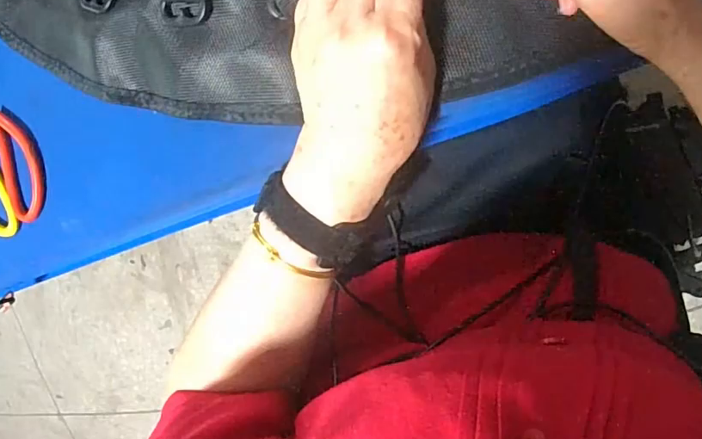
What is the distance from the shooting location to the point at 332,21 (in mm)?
266

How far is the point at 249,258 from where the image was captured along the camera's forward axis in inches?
13.07

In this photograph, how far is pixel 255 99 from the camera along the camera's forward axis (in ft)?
1.10

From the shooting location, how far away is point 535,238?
388 millimetres

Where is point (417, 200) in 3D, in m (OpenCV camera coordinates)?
(0.053, -0.015, 0.419)

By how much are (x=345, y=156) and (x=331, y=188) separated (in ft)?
0.07

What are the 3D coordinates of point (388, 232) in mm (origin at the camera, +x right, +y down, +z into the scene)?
(29, 10, 416)

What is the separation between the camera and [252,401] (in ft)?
1.08

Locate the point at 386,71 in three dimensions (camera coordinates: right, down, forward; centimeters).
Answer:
(1.8, -7.6, 26.3)

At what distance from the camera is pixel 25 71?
39.3 centimetres

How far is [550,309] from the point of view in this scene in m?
0.35

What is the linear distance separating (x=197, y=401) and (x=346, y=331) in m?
0.12

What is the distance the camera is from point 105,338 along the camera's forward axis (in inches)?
55.76

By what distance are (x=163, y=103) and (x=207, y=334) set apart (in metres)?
0.17

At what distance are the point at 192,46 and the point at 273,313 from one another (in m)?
0.19

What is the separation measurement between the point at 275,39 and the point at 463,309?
0.23 metres

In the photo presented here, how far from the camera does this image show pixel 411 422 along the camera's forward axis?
0.21 metres
